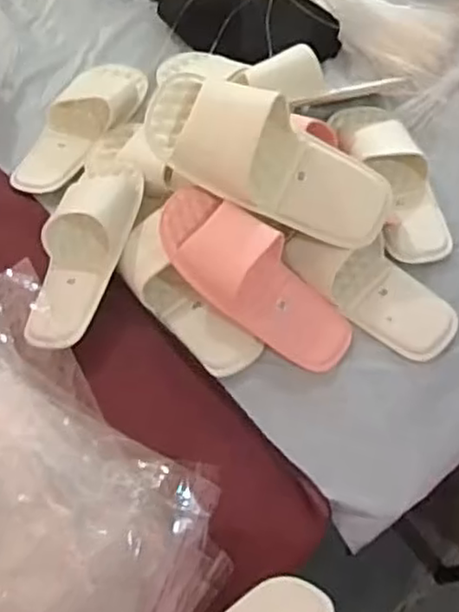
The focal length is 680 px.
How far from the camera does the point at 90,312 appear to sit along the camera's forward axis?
69.0 cm

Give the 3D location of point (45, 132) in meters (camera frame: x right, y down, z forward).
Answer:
(-0.231, -0.218, 0.836)

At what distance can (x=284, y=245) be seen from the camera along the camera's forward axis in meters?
0.705

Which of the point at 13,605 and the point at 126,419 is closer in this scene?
the point at 13,605

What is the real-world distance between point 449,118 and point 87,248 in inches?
18.54

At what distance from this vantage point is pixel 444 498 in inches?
48.77

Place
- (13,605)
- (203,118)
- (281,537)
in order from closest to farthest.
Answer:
1. (13,605)
2. (281,537)
3. (203,118)

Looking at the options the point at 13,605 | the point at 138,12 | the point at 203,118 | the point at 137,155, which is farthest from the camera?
the point at 138,12

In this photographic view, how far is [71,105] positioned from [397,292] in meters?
0.475

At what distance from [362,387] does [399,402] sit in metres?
0.037

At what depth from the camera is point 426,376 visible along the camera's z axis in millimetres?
676

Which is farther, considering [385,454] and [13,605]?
[385,454]

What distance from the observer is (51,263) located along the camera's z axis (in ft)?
2.383

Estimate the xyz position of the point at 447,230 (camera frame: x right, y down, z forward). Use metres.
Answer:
(0.239, -0.084, 0.749)

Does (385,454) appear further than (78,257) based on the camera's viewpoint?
No

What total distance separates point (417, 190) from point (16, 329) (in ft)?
1.530

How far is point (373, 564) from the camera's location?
3.819 ft

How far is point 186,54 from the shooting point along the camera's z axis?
875 millimetres

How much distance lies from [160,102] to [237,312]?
0.778 ft

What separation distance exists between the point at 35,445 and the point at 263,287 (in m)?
0.266

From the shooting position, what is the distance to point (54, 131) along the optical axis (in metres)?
0.838

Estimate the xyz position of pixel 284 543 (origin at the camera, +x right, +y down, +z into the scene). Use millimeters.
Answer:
(47, 204, 603)

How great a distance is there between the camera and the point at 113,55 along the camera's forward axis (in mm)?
919
